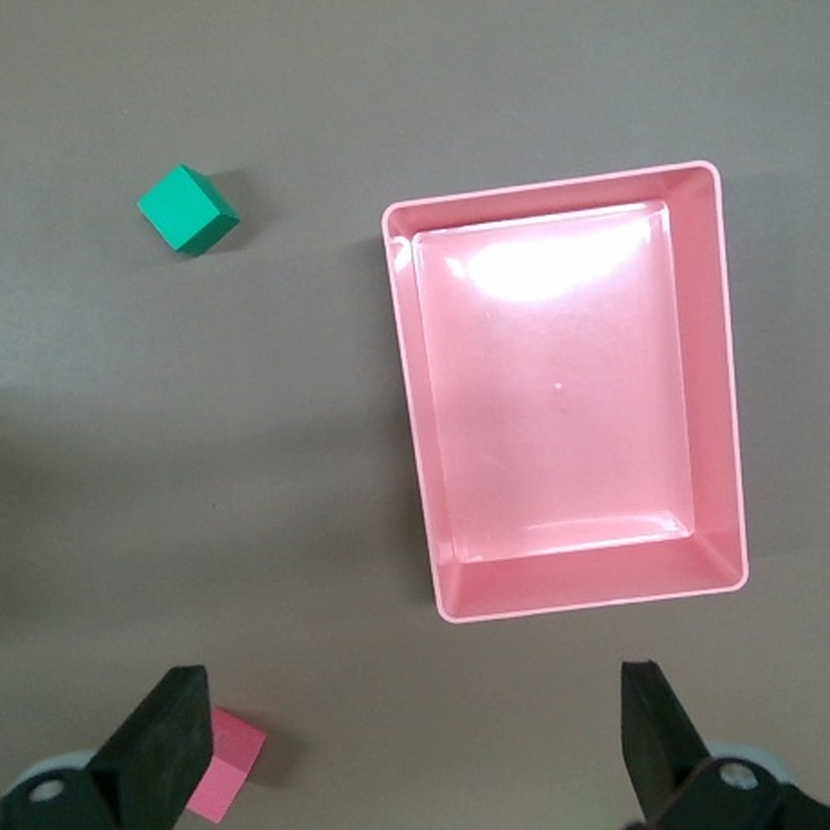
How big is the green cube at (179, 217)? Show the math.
Real size ≈ 5.9 cm
Edge pixels: (160, 234), (216, 188)
Size in the image = √((216 − 160)² + (234 − 188)²) = 72 px
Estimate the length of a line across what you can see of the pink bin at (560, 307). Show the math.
Real size ≈ 32.5 cm
Edge pixels: (548, 182), (606, 604)
Size in the image = √((606 − 548)² + (604 − 182)²) = 426 px
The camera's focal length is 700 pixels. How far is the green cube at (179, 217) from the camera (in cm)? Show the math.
Distance from the camera = focal length × real size / size in the image = 700 × 5.9 / 72 = 57.4 cm
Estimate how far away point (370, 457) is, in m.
0.628
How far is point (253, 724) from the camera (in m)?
0.675
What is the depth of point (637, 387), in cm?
61.0
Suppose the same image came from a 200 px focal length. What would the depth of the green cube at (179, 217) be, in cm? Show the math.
Distance from the camera = focal length × real size / size in the image = 200 × 5.9 / 72 = 16.4 cm
